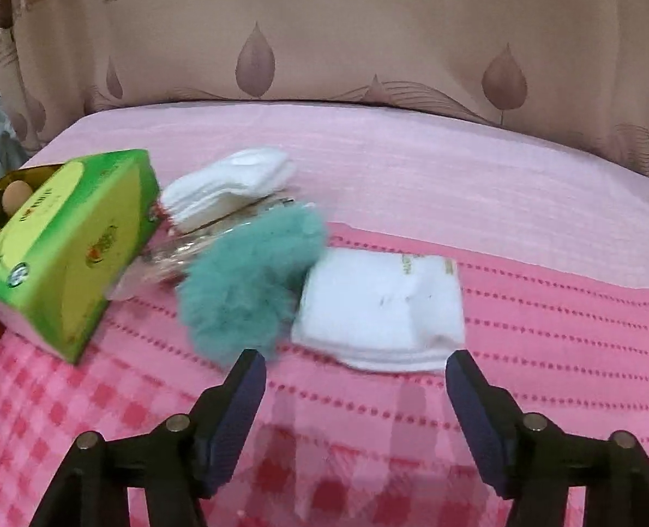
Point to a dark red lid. I can't spot any dark red lid.
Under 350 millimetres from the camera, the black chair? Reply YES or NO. I don't see any black chair in this image.
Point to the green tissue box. (68, 248)
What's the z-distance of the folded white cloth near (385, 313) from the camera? Approximately 153 millimetres
